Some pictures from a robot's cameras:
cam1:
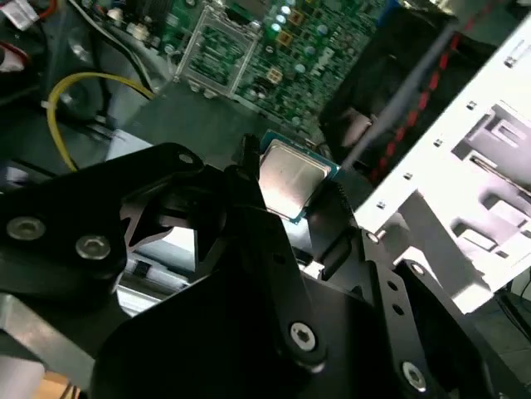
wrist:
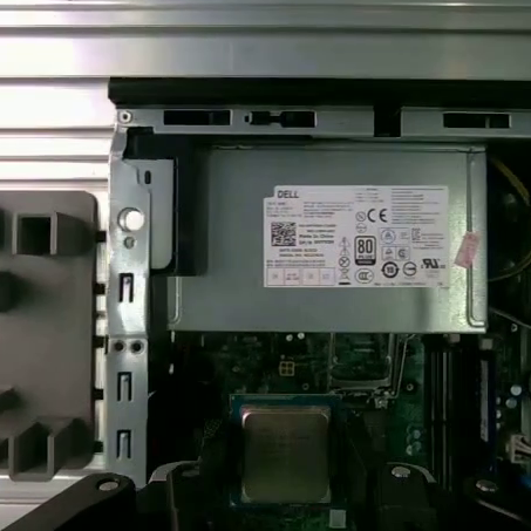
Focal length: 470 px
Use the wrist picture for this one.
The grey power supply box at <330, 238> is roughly eight centimetres across.
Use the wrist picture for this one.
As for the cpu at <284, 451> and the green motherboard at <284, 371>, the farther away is the green motherboard.
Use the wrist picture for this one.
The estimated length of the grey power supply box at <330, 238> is twelve centimetres.
